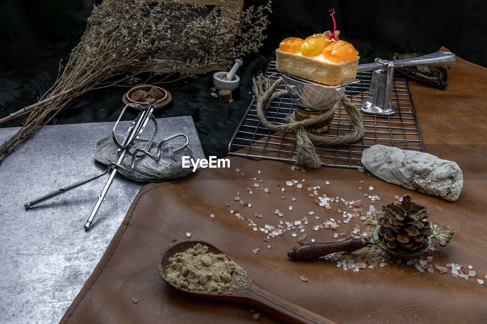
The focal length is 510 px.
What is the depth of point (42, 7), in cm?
83.6
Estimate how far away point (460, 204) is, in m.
0.57
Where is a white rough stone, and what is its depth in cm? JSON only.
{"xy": [415, 171], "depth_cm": 57.5}
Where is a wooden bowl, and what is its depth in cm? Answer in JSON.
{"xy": [147, 89], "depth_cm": 75.9}
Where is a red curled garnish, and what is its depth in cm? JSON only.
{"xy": [335, 31], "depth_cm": 61.5}
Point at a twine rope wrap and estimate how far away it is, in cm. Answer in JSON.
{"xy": [301, 125], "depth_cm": 64.0}
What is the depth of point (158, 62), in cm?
79.5
